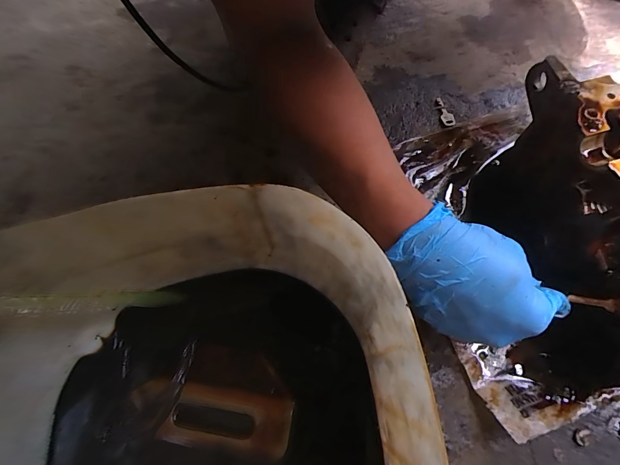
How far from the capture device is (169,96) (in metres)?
0.42

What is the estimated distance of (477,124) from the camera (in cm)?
39.4

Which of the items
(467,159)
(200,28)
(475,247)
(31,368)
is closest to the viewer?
(475,247)

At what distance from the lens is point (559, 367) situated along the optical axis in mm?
288

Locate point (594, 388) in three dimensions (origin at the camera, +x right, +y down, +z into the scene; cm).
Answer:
(25.2, 13.8, 28.1)

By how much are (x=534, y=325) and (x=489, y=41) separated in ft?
1.31

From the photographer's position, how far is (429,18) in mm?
462

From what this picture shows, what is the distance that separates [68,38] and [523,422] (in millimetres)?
694

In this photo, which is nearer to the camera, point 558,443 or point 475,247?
point 475,247

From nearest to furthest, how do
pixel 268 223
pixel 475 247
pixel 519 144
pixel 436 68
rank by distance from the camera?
1. pixel 475 247
2. pixel 268 223
3. pixel 519 144
4. pixel 436 68

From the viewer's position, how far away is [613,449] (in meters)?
0.27

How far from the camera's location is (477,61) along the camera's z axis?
41.8 centimetres

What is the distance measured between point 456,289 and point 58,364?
333 millimetres

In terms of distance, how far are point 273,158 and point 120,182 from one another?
0.21m

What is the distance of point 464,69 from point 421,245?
33.2cm

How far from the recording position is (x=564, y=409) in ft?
0.90

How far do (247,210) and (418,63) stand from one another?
0.36m

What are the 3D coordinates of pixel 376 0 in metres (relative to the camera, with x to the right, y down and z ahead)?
(0.085, -0.296, 0.406)

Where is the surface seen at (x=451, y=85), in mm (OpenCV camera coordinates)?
(185, -193, 416)

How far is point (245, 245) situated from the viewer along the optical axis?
27.1cm

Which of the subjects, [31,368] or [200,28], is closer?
[31,368]

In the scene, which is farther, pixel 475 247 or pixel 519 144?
pixel 519 144

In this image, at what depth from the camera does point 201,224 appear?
226mm
